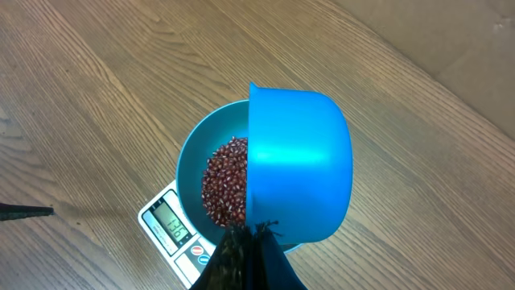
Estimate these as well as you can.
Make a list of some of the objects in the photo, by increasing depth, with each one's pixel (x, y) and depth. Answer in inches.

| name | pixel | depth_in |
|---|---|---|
| teal bowl | [217, 128] | 12.4 |
| red bean | [224, 180] | 12.4 |
| white digital kitchen scale | [163, 219] | 13.4 |

